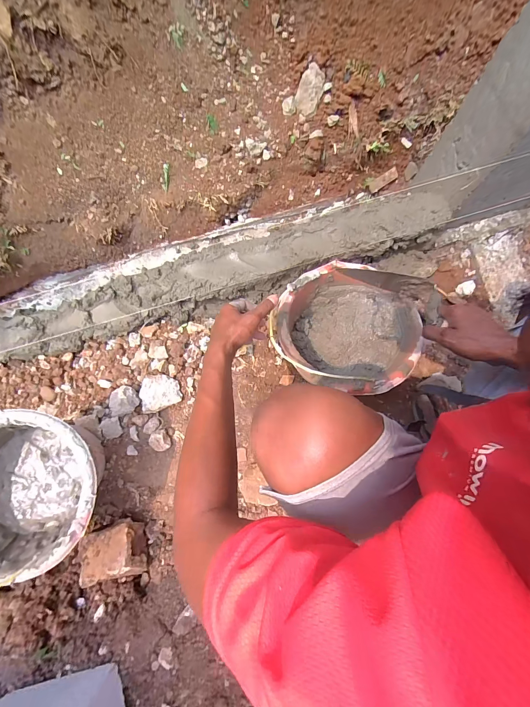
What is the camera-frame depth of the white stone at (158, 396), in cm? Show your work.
Opposite edges: (138, 393), (182, 393)
Actual size across the line of sight ≈ 10.4 cm
Apparent size = 182 - 138 = 44 px
Focal length ≈ 300 px
Distance = focal length · actual size / apparent size = 300 · 10.4 / 44 = 70.9 cm
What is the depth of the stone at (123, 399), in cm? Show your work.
Opposite edges: (123, 385), (123, 416)
Actual size across the line of sight ≈ 7.4 cm
Apparent size = 416 - 385 = 31 px
Distance = focal length · actual size / apparent size = 300 · 7.4 / 31 = 71.6 cm
